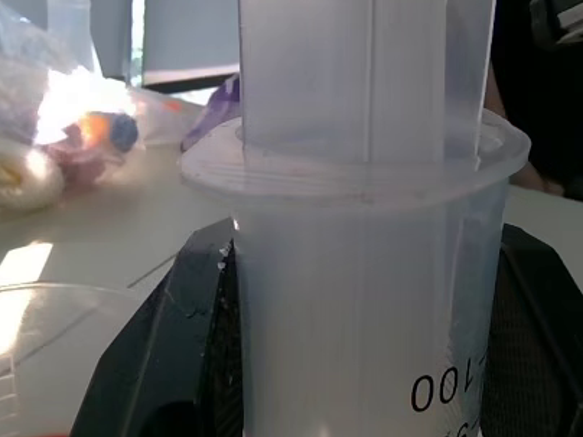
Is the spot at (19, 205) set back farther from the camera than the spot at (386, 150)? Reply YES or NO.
YES.
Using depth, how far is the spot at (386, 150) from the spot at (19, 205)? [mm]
Approximately 419 mm.
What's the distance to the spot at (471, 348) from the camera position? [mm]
Approximately 77 mm.
